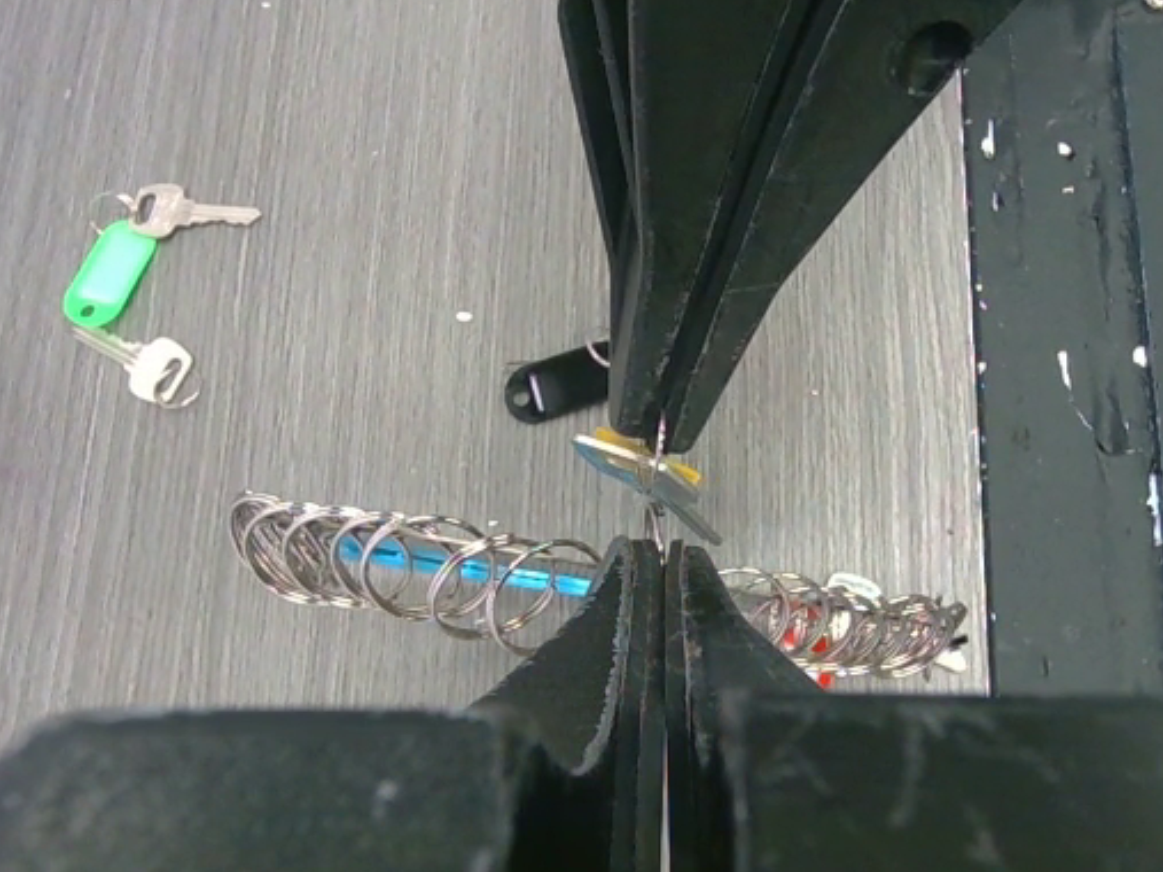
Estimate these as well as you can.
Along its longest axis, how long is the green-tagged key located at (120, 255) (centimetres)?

4.3 centimetres

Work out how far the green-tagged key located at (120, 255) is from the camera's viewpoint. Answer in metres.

0.352 metres

